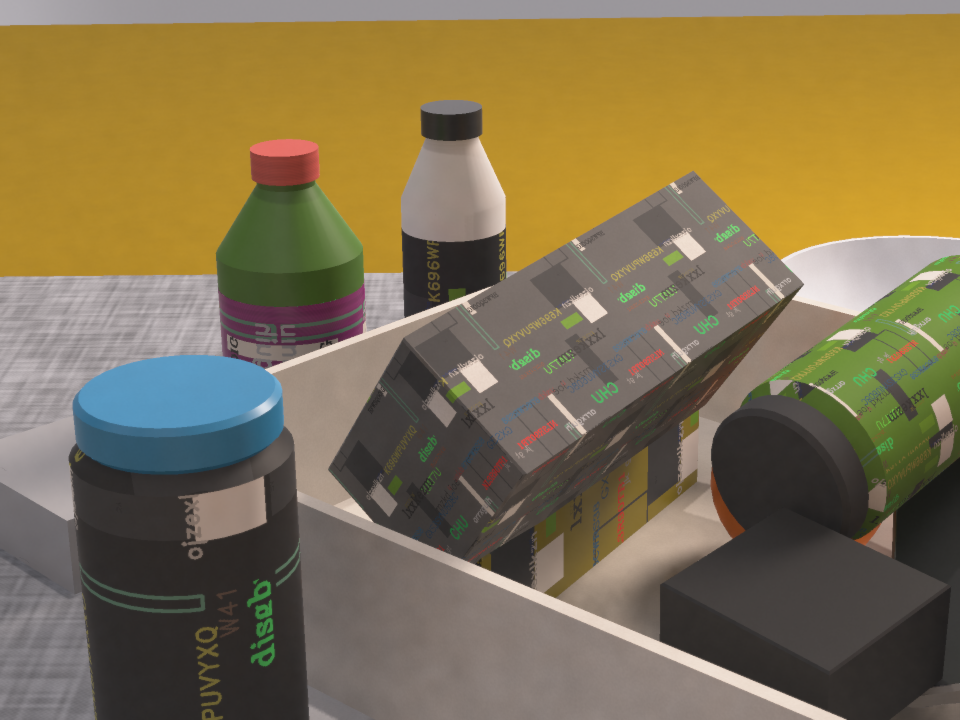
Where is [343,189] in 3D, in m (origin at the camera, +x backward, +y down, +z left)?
(-3.589, -0.325, 0.260)

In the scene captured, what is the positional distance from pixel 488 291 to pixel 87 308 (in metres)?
0.487

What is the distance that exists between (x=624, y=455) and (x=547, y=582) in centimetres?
5.9

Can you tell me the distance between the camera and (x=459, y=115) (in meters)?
0.899

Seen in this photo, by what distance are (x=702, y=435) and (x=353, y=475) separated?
0.257 meters

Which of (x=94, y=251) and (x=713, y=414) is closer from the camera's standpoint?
(x=713, y=414)

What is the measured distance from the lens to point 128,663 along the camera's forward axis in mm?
582

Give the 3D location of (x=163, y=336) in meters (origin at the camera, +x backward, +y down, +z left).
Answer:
(-1.049, -0.013, 0.177)

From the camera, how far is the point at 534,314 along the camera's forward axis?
668 millimetres

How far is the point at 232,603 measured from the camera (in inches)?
22.63

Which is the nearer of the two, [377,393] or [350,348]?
[377,393]

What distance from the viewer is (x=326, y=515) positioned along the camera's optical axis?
66.0 centimetres

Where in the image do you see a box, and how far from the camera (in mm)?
(812, 617), 601 mm

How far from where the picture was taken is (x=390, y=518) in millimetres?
688

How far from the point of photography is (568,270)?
2.255 ft

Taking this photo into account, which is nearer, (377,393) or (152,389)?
(152,389)

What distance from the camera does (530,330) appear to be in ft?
2.176

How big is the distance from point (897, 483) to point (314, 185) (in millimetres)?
301
